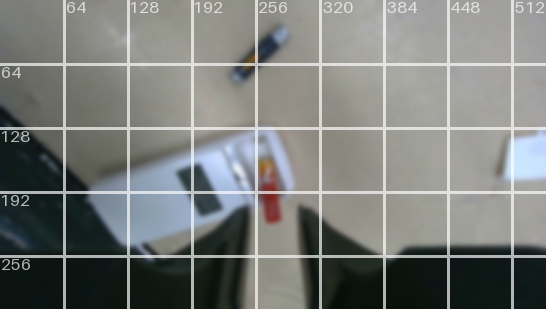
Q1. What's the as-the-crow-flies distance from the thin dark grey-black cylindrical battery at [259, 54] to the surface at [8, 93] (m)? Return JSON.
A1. {"value_m": 0.158}

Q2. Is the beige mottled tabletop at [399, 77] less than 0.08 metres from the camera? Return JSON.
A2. {"value": false}

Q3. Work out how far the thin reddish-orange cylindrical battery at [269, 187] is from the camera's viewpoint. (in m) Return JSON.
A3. {"value_m": 0.183}

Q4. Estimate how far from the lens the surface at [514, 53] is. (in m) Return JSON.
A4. {"value_m": 0.179}

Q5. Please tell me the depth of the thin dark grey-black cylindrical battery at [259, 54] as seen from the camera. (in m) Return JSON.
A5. {"value_m": 0.162}

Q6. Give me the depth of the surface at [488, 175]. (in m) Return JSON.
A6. {"value_m": 0.213}

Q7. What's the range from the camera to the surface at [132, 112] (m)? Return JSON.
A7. {"value_m": 0.180}

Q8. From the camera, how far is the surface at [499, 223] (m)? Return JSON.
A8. {"value_m": 0.231}

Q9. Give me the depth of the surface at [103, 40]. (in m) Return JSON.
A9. {"value_m": 0.163}

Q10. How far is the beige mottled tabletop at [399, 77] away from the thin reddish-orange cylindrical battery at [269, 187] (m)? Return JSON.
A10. {"value_m": 0.111}

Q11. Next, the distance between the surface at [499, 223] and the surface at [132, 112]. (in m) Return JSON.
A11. {"value_m": 0.297}

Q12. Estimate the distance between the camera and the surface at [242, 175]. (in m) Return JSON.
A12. {"value_m": 0.184}

